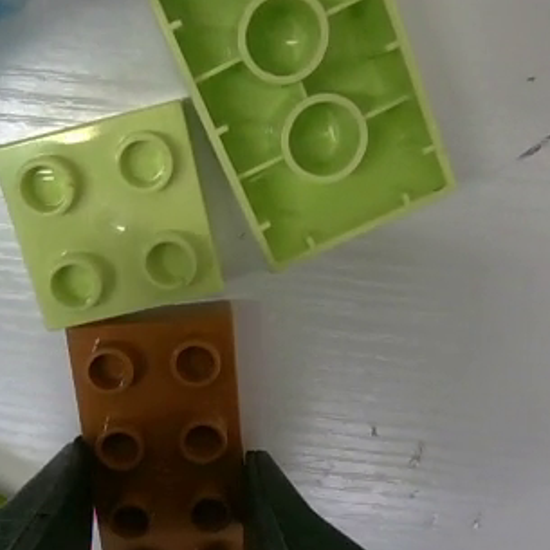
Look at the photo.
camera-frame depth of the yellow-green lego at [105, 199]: 11cm
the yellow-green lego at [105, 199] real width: 3cm
